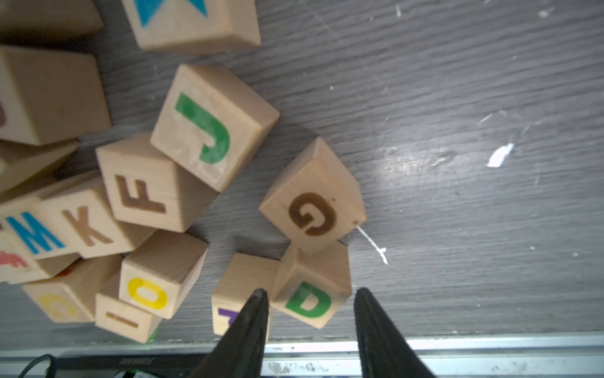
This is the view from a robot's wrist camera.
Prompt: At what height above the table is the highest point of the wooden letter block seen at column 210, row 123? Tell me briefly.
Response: Its top is 0.029 metres up.

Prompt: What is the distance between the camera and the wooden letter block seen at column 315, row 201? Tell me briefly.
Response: 0.074 metres, roughly.

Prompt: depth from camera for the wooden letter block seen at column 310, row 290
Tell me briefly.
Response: It's roughly 0.091 metres from the lens.

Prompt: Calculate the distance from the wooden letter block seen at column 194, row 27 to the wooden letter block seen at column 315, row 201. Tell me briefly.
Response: 0.059 metres or so.

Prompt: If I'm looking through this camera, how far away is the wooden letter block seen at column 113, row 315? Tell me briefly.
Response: It's about 0.114 metres away.

